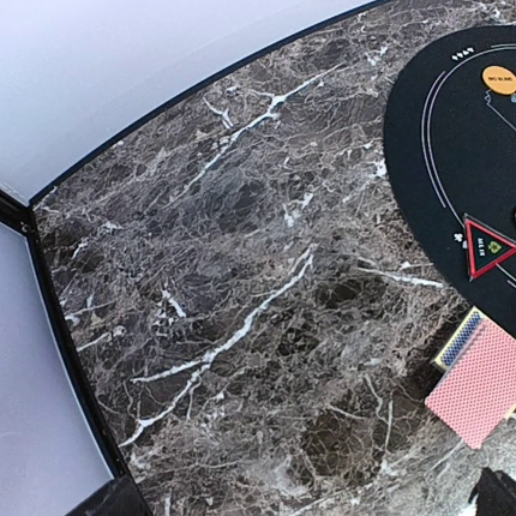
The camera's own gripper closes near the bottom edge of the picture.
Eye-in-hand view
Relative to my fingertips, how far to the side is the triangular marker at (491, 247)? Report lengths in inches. right by 7.5
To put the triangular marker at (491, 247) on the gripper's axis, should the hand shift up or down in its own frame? down
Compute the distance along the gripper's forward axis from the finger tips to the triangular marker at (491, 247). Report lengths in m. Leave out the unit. 0.306
